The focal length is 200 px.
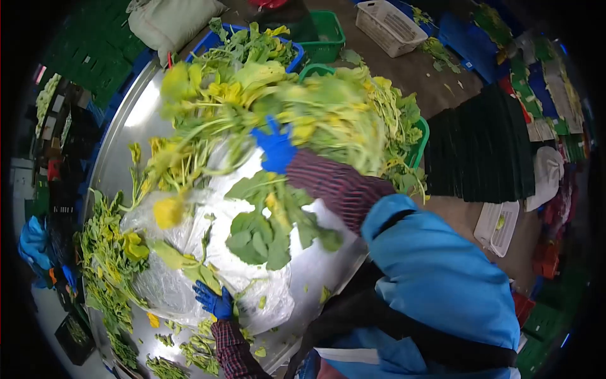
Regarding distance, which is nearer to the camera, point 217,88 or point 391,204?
point 391,204

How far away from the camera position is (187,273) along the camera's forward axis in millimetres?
485

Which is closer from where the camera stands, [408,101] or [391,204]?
[391,204]

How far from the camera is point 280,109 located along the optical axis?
1.457ft

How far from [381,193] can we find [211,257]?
18.98 inches

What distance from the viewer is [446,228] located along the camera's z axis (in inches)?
7.46

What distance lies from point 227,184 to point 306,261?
1.005 ft

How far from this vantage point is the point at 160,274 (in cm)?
48.6

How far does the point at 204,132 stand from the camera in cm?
45.0

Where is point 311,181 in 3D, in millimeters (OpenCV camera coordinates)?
(9, -25, 384)

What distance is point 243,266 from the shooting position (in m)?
0.500

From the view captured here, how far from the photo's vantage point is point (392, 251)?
0.221 meters

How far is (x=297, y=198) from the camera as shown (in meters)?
0.478

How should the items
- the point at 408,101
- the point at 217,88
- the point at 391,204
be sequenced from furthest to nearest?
the point at 408,101 > the point at 217,88 > the point at 391,204

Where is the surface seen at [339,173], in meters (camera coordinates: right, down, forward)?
(0.062, -0.042, 0.367)

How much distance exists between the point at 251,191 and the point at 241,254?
17.8cm

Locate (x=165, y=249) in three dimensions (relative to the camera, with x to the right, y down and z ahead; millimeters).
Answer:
(-436, 168, 465)

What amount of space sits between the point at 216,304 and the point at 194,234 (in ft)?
0.715

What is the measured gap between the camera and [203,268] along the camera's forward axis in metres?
0.494

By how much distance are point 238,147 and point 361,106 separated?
343mm

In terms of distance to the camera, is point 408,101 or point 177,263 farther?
point 408,101

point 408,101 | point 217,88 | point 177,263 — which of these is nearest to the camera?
point 217,88

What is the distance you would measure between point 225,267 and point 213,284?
7.8 centimetres
